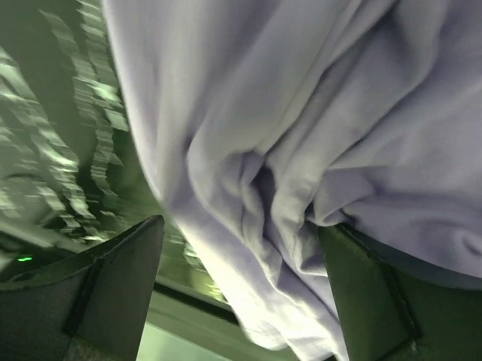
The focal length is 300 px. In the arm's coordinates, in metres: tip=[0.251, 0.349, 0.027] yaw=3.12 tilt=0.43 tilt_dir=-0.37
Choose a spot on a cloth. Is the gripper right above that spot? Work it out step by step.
Cloth: pixel (287, 116)
Spot straight below the gripper: (240, 222)
Gap right in the image ~ 0.018 m
Gap up in the image ~ 0.060 m
Image right, in the arm's axes = (cos(yaw), sin(yaw)) = (cos(3.12), sin(3.12)) = (-1.000, 0.022)
Image up, in the arm's axes = (-sin(yaw), cos(yaw)) = (-0.022, -1.000)
Move = gap right * image right + gap up * image up = 0.018 * (-1.000, 0.022) + 0.060 * (-0.022, -1.000) = (-0.019, -0.060) m
Goal = tip + move = (0.251, 0.349) + (-0.019, -0.060) = (0.232, 0.289) m
Distance to move = sqrt((-0.019)**2 + (-0.060)**2) = 0.063 m
Lined up (within 0.02 m)? 0.063 >= 0.02, so no
